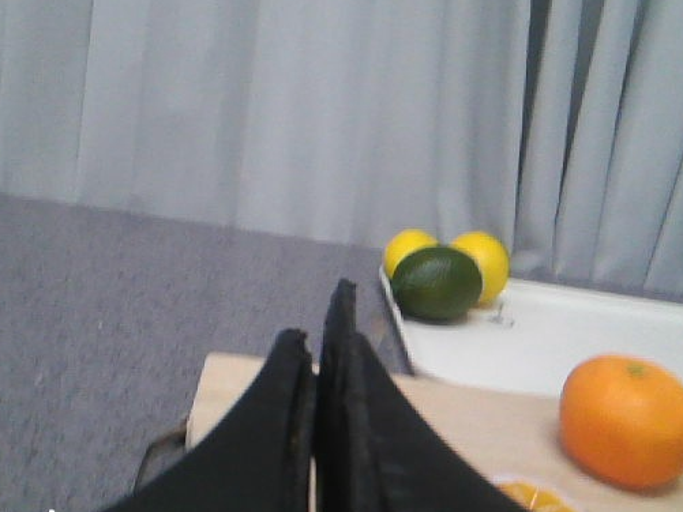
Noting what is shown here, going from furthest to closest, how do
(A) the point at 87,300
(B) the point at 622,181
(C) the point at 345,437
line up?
(B) the point at 622,181 → (A) the point at 87,300 → (C) the point at 345,437

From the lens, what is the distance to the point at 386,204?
806mm

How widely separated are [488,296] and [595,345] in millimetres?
101

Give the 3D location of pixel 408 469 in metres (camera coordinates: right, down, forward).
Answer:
(0.007, 0.024, 0.076)

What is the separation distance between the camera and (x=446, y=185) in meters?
0.809

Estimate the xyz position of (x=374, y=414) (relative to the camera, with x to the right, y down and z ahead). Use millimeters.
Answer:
(4, 21, 89)

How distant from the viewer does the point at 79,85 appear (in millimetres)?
724

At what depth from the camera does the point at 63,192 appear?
0.760m

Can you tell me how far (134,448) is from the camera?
0.348 meters

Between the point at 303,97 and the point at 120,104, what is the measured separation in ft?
0.666

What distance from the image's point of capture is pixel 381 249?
820 mm

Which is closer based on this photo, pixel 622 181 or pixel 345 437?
pixel 345 437

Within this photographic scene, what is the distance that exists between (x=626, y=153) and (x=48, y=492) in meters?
0.733

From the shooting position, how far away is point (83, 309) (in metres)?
0.501

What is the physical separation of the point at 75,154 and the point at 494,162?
0.481 meters

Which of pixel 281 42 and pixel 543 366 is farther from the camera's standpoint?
pixel 281 42

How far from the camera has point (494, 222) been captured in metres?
0.818

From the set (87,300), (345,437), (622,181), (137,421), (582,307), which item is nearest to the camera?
(345,437)

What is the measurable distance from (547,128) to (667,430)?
49.6 centimetres

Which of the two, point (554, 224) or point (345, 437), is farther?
point (554, 224)

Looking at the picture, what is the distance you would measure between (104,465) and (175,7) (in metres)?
0.533

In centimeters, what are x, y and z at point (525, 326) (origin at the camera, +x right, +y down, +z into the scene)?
(17.2, 6.5, 63.2)

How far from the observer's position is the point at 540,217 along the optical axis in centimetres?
81.5
